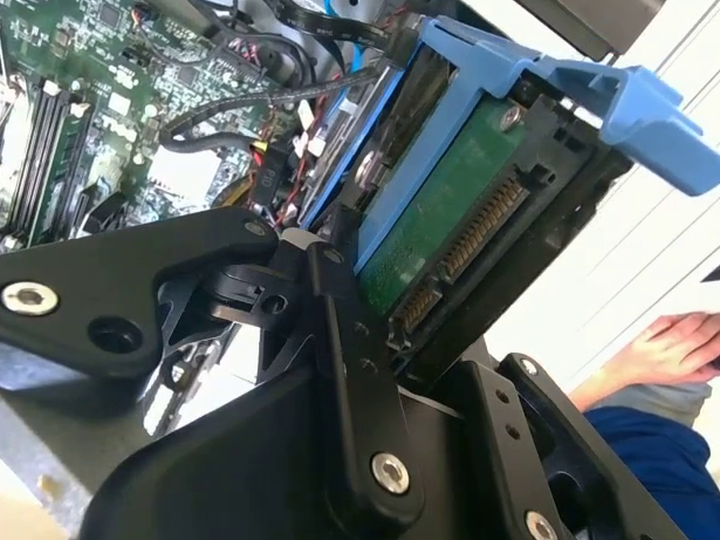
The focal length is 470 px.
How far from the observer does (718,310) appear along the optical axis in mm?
553

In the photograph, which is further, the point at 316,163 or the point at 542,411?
the point at 316,163

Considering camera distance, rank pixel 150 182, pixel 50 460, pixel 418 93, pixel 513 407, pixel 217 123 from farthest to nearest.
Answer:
1. pixel 150 182
2. pixel 217 123
3. pixel 418 93
4. pixel 513 407
5. pixel 50 460

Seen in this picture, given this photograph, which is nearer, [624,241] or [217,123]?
[217,123]

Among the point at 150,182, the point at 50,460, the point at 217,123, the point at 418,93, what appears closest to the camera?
the point at 50,460

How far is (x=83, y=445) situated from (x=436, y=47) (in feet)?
0.442

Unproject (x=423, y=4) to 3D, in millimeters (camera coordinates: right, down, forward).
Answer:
(27, -113, 194)

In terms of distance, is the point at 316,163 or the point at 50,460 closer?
the point at 50,460

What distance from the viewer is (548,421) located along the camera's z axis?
108mm

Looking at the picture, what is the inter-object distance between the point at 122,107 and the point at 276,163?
0.780 ft

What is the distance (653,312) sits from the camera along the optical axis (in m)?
0.440

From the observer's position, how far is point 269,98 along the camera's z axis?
0.733 ft

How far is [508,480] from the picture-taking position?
0.077m

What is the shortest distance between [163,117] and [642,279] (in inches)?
16.84

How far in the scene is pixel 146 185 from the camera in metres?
0.367

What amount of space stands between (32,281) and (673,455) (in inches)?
34.61

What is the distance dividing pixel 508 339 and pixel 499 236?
1.272ft

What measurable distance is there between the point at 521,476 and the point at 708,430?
3.260 feet

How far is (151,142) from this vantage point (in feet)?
1.149

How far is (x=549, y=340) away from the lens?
1.500ft

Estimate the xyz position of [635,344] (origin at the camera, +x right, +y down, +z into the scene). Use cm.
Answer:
(35.0, 9.5, 58.6)

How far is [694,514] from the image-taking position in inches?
24.93

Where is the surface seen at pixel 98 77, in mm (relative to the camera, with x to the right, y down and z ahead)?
(-187, -138, 327)
